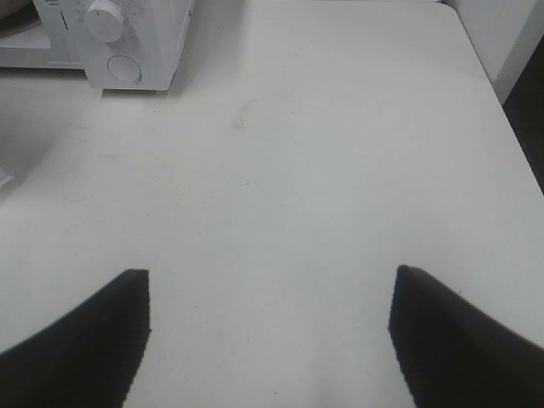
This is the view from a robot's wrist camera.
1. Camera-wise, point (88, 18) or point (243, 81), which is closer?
point (88, 18)
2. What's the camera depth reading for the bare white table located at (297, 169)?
46.1 cm
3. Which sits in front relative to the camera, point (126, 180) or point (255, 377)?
point (255, 377)
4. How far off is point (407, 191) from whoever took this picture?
44.6 cm
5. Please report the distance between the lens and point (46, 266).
39.0 cm
